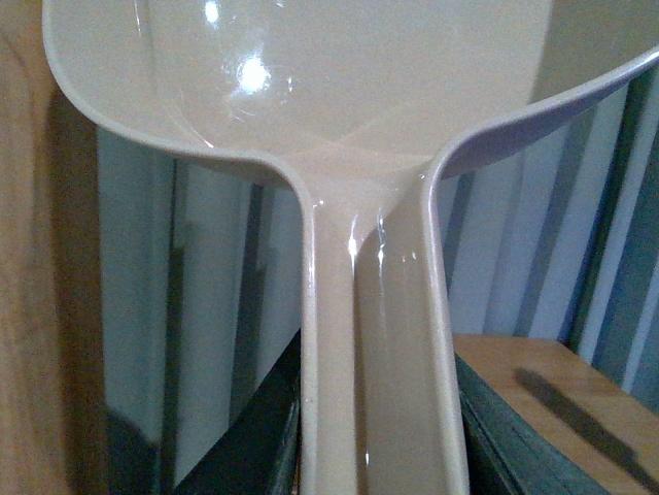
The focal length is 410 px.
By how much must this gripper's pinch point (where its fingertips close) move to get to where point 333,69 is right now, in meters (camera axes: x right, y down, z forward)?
(-0.007, -0.099, 0.071)

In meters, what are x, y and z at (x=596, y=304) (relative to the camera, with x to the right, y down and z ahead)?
(0.521, 0.100, 0.793)

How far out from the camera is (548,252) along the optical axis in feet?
2.599

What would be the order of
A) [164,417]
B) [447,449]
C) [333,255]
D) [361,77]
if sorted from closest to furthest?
1. [447,449]
2. [333,255]
3. [361,77]
4. [164,417]

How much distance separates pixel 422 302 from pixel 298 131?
11.7 centimetres

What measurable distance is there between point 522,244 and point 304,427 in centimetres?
80.5

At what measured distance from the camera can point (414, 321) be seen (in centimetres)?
7.7

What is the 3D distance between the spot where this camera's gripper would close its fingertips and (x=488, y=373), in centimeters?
67.4

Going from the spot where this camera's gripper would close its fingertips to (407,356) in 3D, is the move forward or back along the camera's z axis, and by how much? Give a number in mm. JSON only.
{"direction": "back", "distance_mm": 24}

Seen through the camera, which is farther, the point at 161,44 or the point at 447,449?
the point at 161,44

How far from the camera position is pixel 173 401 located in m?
0.735

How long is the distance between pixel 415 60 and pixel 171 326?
65.4 centimetres

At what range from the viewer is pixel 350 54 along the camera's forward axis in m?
0.172

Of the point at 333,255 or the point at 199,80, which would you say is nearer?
the point at 333,255

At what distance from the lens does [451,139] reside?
81mm

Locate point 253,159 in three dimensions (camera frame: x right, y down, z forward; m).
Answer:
(-0.016, -0.020, 0.089)

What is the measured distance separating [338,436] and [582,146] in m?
0.845

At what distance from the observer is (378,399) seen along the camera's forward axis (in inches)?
3.22

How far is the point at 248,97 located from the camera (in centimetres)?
17.8

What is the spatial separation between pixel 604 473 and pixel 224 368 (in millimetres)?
572

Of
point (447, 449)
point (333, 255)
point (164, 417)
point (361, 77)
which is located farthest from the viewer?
point (164, 417)

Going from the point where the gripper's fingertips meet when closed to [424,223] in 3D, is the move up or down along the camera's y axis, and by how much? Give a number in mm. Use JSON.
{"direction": "up", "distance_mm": 27}

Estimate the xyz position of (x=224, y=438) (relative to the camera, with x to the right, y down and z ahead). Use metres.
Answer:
(-0.017, 0.030, 0.067)

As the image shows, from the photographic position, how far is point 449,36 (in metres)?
0.166

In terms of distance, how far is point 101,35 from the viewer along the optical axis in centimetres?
16.1
